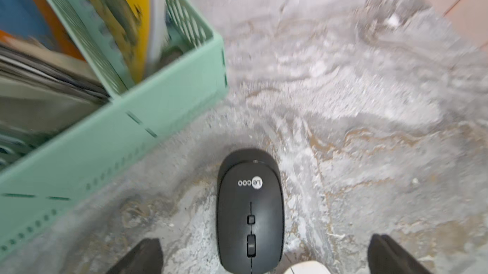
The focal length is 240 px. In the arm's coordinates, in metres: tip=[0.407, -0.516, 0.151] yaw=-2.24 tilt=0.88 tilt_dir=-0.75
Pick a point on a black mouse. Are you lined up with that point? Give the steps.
Black mouse: at (250, 213)
Going straight down, the gripper lands at: (252, 231)
Gap right in the image ≈ -0.002 m
Gap up in the image ≈ 0.012 m
Image right, in the arm's axes = (cos(yaw), sin(yaw)) = (cos(-2.24), sin(-2.24)) = (-0.620, -0.784)
Image up, in the arm's axes = (-sin(yaw), cos(yaw)) = (0.784, -0.620)
Move = gap right * image right + gap up * image up = -0.002 * (-0.620, -0.784) + 0.012 * (0.784, -0.620) = (0.011, -0.006) m
New position = tip + move = (0.407, -0.516) + (0.011, -0.006) = (0.418, -0.522) m
Length of the move = sqrt(0.011^2 + (-0.006)^2) = 0.013 m
Lined up (within 0.02 m)? 0.013 < 0.02, so yes
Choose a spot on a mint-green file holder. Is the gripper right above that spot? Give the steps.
Mint-green file holder: at (86, 157)
Going straight down, the gripper lands at: (252, 231)
Gap right in the image ≈ -0.116 m
Gap up in the image ≈ 0.045 m
Image right, in the arm's axes = (cos(yaw), sin(yaw)) = (cos(-2.24), sin(-2.24)) = (-0.620, -0.784)
Image up, in the arm's axes = (-sin(yaw), cos(yaw)) = (0.784, -0.620)
Move = gap right * image right + gap up * image up = -0.116 * (-0.620, -0.784) + 0.045 * (0.784, -0.620) = (0.107, 0.063) m
New position = tip + move = (0.407, -0.516) + (0.107, 0.063) = (0.514, -0.453) m
Length of the move = sqrt(0.107^2 + 0.063^2) = 0.124 m
Lined up (within 0.02 m)? 0.124 >= 0.02, so no
